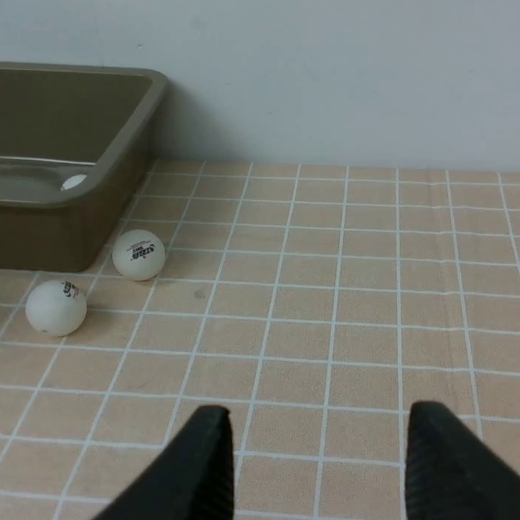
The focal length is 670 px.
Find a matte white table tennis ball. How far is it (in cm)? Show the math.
Position in the image: (139, 248)
Endpoints: (112, 254), (165, 254)
Size in pixels = 165 - 112 = 53 px
True size ~ 3.9 cm
Distance = focal length * true size / size in pixels = 670 * 3.9 / 53 = 49.3 cm
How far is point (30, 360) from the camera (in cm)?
47.1
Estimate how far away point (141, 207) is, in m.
0.616
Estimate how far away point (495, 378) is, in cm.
45.0
